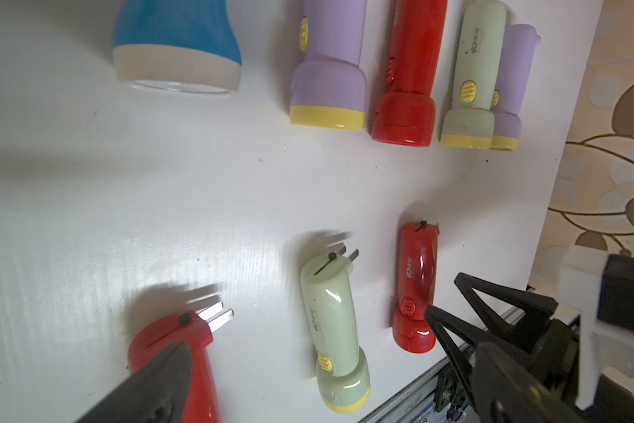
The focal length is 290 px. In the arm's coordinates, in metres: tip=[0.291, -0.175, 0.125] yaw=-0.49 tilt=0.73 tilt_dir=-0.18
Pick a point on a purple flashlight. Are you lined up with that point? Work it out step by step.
Purple flashlight: pixel (328, 80)
Going straight down, the gripper lands at: (213, 244)
Offset right in the picture ≈ 0.055 m
Offset up in the picture ≈ 0.087 m
Picture right, in the arm's axes = (cos(yaw), sin(yaw)) = (cos(-0.49), sin(-0.49)) = (0.882, -0.471)
Picture up, in the arm's axes = (-sin(yaw), cos(yaw)) = (0.471, 0.882)
Move = offset right · picture right + offset up · picture up = 0.055 · (0.882, -0.471) + 0.087 · (0.471, 0.882) = (0.089, 0.051) m
Goal = tip + move = (0.291, -0.175) + (0.089, 0.051) = (0.380, -0.124) m
Distance to move = √(0.089² + 0.051²) = 0.103 m
Lined up (within 0.02 m)? 0.103 ≥ 0.02, so no
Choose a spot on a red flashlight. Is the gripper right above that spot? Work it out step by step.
Red flashlight: pixel (406, 109)
Going straight down, the gripper lands at: (213, 244)
Offset right in the picture ≈ 0.128 m
Offset up in the picture ≈ 0.073 m
Picture right, in the arm's axes = (cos(yaw), sin(yaw)) = (cos(-0.49), sin(-0.49)) = (0.882, -0.471)
Picture up, in the arm's axes = (-sin(yaw), cos(yaw)) = (0.471, 0.882)
Move = offset right · picture right + offset up · picture up = 0.128 · (0.882, -0.471) + 0.073 · (0.471, 0.882) = (0.147, 0.004) m
Goal = tip + move = (0.291, -0.175) + (0.147, 0.004) = (0.438, -0.171) m
Distance to move = √(0.147² + 0.004²) = 0.147 m
Lined up (within 0.02 m)? 0.147 ≥ 0.02, so no
